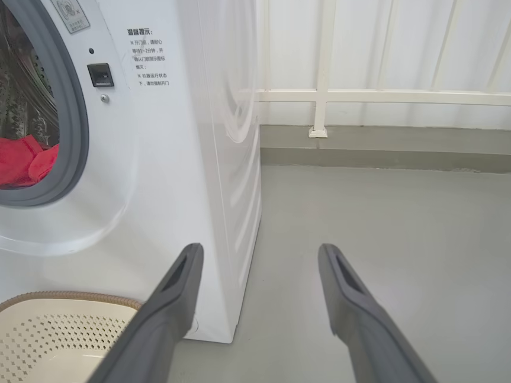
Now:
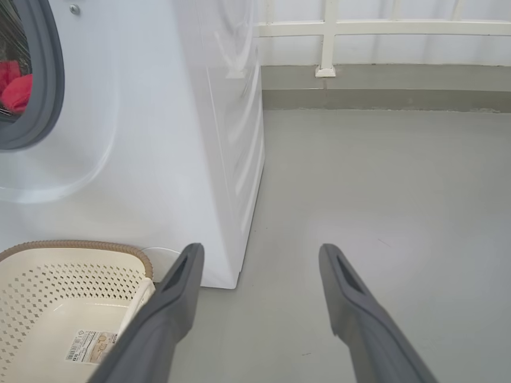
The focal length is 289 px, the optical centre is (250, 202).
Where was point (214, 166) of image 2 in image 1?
[218, 225]
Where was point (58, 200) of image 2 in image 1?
[68, 252]
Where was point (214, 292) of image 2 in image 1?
[209, 346]
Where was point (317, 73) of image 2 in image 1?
[310, 133]
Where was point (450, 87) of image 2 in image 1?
[433, 149]
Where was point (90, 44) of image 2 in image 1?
[118, 123]
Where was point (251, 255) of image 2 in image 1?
[249, 308]
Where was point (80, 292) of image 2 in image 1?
[76, 343]
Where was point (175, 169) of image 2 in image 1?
[183, 228]
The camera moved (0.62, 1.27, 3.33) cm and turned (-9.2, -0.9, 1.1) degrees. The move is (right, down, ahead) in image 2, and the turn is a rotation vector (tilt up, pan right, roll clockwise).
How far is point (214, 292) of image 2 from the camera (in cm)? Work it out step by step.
In image 1: (209, 346)
Lens distortion: small
Corrected for the turn = (209, 346) rotated by (9.2, 0.9, -1.1) degrees = (218, 292)
Parallax in x = 218 - 214 = 4 px, too small to triangulate
Depth ≈ 51.3 cm
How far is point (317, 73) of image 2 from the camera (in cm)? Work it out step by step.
In image 1: (310, 133)
Lens distortion: small
Corrected for the turn = (310, 133) rotated by (9.2, 0.9, -1.1) degrees = (316, 80)
Parallax in y = 80 - 73 = 7 px, too small to triangulate
Depth ≈ 93.8 cm
